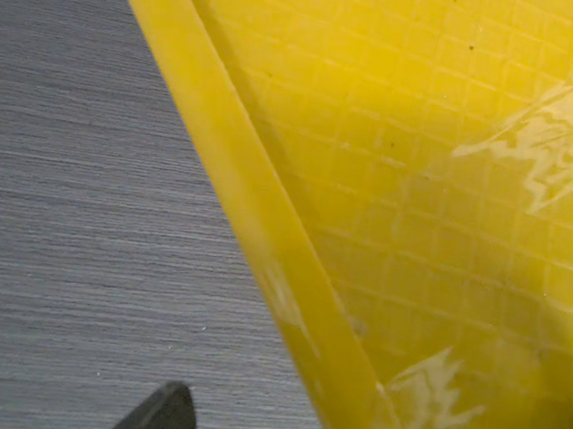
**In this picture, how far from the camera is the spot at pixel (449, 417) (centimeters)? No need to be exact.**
9 centimetres

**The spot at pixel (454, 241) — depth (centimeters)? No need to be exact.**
9 centimetres

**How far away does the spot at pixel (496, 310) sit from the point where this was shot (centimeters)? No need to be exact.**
9 centimetres

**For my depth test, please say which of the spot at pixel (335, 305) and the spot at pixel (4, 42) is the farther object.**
The spot at pixel (4, 42)

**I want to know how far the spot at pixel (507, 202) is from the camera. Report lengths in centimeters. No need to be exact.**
9 centimetres

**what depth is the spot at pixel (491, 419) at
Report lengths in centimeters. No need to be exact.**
8 centimetres

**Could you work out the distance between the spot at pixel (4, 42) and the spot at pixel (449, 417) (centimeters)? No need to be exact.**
40 centimetres

